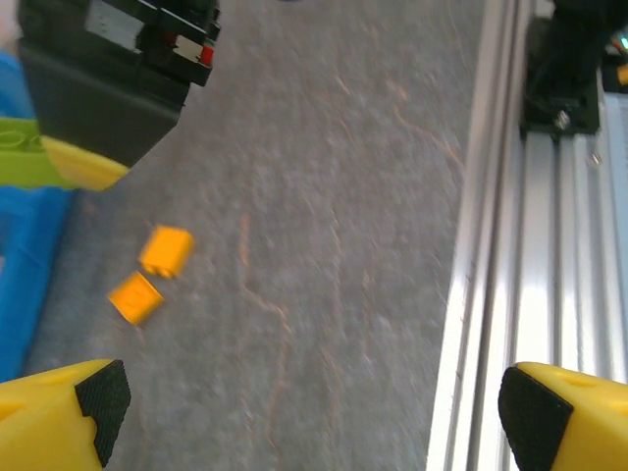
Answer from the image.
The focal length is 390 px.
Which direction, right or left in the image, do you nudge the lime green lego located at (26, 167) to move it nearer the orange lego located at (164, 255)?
Right.
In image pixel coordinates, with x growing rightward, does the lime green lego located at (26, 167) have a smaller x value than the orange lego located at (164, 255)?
Yes.
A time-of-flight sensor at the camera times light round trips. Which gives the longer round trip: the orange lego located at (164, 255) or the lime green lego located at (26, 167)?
The orange lego.
